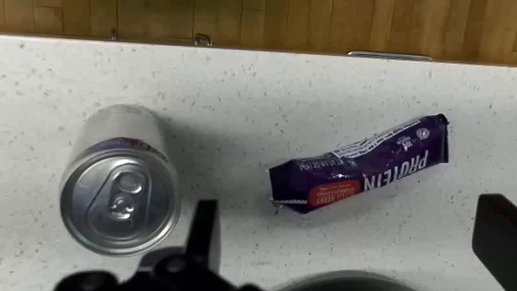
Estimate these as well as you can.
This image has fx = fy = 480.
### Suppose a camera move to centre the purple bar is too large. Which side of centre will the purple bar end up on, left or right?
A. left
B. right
A

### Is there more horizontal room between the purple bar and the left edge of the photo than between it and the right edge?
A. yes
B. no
A

